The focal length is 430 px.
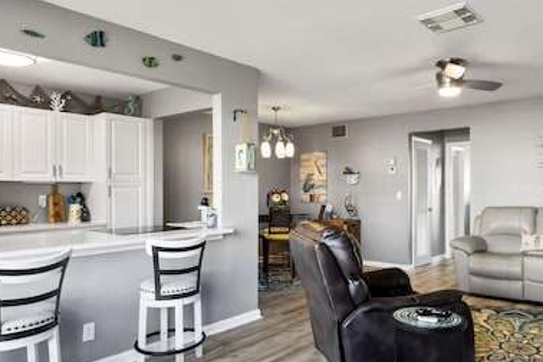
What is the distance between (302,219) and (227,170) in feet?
13.1

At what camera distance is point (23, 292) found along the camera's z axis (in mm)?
2917

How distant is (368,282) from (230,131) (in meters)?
1.92

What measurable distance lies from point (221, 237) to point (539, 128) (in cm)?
431

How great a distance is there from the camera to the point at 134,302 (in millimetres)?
3506

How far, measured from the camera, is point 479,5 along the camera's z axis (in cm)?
272

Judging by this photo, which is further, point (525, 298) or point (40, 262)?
point (525, 298)

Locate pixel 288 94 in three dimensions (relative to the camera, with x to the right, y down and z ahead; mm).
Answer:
(230, -1089, 5461)

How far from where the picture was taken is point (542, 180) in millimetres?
5250

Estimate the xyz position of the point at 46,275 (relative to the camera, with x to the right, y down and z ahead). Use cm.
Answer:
(-124, 53, 258)

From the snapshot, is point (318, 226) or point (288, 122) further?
point (288, 122)

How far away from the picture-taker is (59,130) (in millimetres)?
5243

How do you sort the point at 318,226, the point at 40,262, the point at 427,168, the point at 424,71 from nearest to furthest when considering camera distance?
the point at 40,262
the point at 318,226
the point at 424,71
the point at 427,168

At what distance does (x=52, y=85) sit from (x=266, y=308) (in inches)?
139

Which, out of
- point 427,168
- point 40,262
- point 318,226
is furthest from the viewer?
point 427,168

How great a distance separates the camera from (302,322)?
421 cm

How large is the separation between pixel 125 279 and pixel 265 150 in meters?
2.92

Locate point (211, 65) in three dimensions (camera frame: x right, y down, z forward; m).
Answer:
(-0.52, -1.05, 4.06)

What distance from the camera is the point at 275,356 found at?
3.40 meters

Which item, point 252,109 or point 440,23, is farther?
point 252,109

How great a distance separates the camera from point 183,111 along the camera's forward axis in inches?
205

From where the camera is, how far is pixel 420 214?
22.6 ft

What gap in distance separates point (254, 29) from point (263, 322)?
8.84 feet
